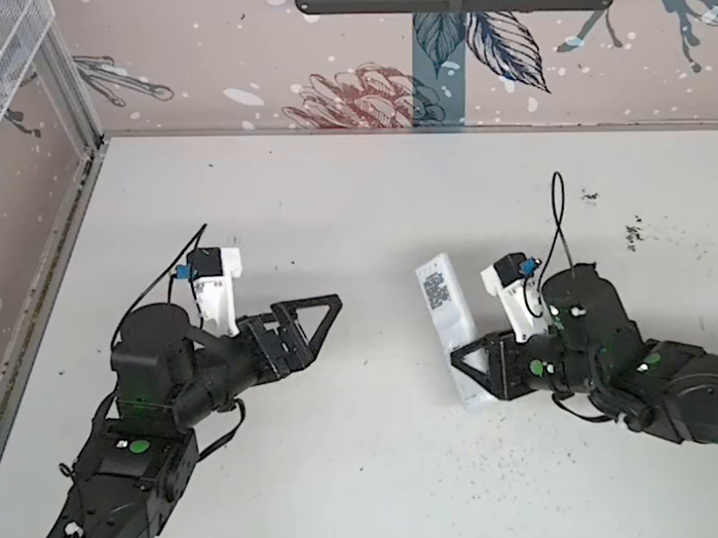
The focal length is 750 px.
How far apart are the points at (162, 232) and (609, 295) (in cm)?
71.3
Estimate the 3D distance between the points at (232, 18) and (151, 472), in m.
0.739
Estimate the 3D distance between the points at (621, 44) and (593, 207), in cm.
26.6
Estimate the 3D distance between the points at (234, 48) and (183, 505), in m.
0.746
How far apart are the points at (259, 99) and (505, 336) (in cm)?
67.2
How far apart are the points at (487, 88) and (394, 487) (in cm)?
65.8
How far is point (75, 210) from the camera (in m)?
1.228
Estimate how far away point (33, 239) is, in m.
1.171
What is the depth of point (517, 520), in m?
0.846
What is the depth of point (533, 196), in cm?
116.2
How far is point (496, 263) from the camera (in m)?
0.812
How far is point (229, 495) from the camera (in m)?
0.876
